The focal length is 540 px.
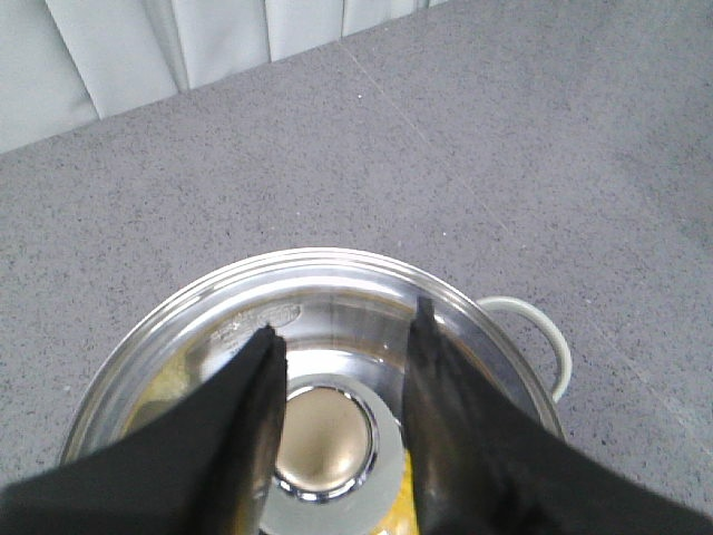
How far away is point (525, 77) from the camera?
2.042ft

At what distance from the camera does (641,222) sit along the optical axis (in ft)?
1.693

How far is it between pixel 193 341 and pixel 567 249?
0.343m

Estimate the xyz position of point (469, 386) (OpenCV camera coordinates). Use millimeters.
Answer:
(19, 25, 94)

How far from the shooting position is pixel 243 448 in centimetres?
8.5

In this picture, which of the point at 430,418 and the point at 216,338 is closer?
the point at 430,418

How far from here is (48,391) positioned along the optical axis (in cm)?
40.6

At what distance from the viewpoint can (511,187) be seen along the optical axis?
0.532 meters

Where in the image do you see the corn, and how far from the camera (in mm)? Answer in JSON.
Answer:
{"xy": [401, 513], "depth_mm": 217}

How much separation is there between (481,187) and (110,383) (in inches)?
14.77

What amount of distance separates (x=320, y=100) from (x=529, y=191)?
0.780ft

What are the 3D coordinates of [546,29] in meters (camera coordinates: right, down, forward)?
(0.231, -0.260, 0.672)

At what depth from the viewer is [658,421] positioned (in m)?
0.413

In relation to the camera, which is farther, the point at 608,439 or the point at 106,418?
the point at 608,439

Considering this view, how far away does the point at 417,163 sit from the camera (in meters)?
0.544

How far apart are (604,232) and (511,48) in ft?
0.870

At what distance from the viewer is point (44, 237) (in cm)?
47.8

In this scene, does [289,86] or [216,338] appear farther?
[289,86]
